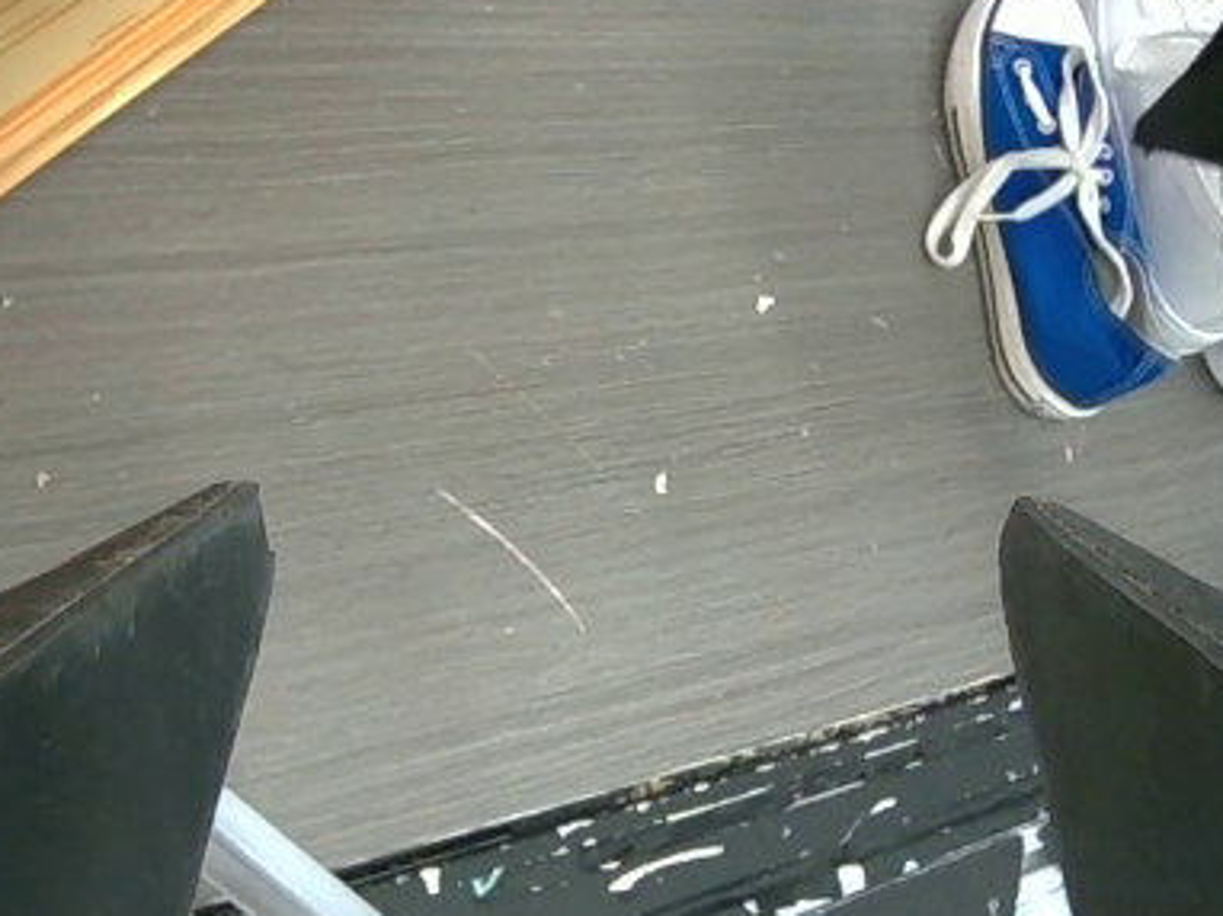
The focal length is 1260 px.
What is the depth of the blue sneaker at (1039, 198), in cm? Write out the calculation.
Real size ≈ 10.3 cm
Endpoints: (931, 221), (1125, 180)
Apparent size = sqrt((1125 - 931)^2 + (221 - 180)^2) = 198 px
Depth = focal length * real size / apparent size = 1260 * 10.3 / 198 = 65.5 cm
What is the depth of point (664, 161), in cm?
58.6
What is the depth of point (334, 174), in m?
0.512
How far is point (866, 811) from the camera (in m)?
0.527
